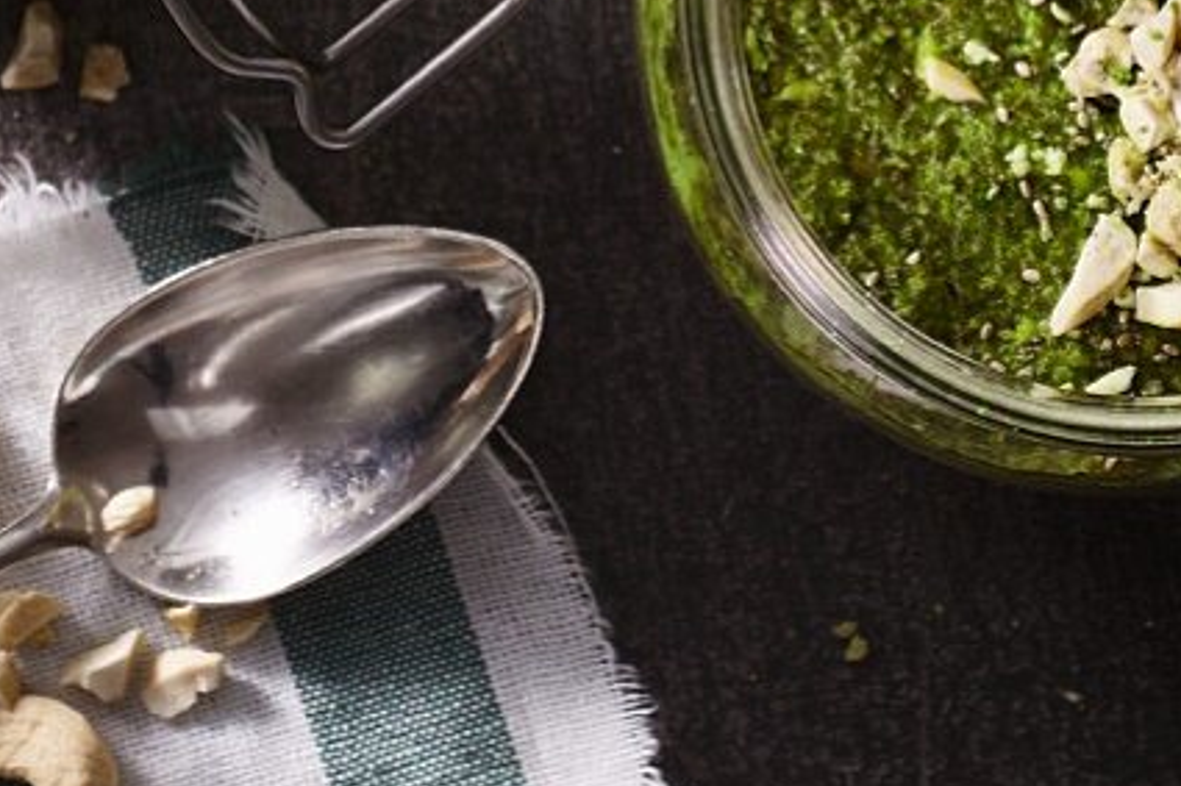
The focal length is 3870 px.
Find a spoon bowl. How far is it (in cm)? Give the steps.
Position in the image: (290, 404)
Edges: (76, 487), (534, 281)
Size in the image = √((534 - 76)² + (487 - 281)²) = 502 px
Physical size ≈ 6.2 cm
Distance = focal length · physical size / size in the image = 3870 · 6.2 / 502 = 47.8 cm
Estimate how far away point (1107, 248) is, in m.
0.44
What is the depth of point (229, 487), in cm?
47.7
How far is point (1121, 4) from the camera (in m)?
0.44
